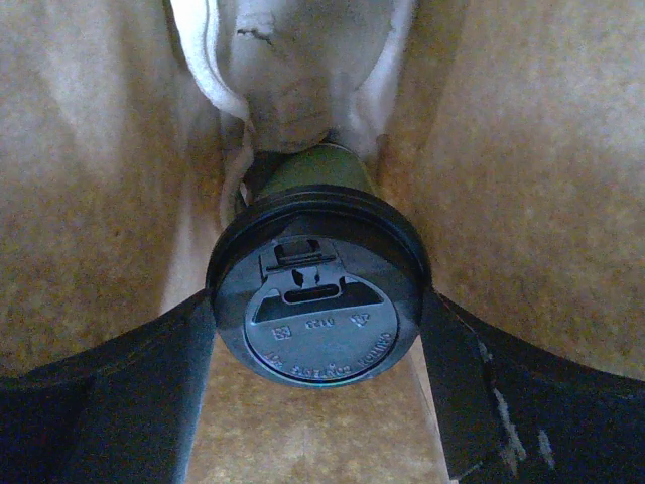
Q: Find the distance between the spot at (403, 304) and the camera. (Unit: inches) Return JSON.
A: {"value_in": 5.4}
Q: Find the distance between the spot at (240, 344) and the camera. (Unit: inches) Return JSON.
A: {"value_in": 5.4}
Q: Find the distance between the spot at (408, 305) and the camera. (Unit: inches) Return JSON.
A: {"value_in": 5.4}
